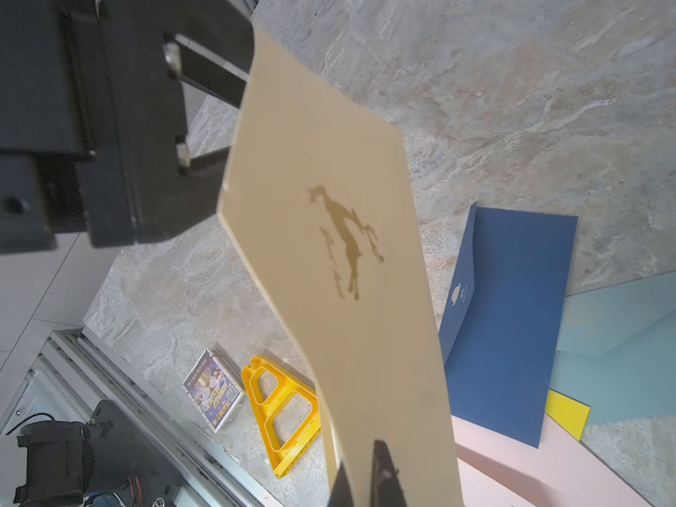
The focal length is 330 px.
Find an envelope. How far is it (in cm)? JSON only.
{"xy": [502, 313], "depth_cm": 35.1}
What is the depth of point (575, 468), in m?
0.294
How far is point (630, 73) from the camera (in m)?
0.381
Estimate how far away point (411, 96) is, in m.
0.484
